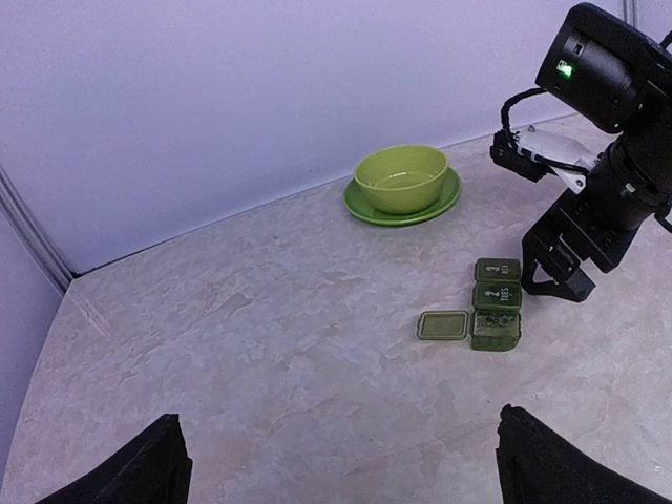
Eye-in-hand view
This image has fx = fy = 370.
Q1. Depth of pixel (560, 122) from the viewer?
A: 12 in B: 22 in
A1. B

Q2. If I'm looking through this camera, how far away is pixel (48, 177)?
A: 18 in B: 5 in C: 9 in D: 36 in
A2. A

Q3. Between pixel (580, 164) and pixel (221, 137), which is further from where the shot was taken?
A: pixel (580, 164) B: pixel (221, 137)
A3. B

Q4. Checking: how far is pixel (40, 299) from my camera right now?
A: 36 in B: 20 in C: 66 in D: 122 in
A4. B

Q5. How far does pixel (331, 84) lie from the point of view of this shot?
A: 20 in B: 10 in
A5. A

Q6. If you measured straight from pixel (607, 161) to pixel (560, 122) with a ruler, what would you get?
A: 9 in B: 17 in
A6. B

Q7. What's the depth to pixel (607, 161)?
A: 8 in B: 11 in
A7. A

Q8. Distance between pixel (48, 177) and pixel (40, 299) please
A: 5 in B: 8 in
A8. B

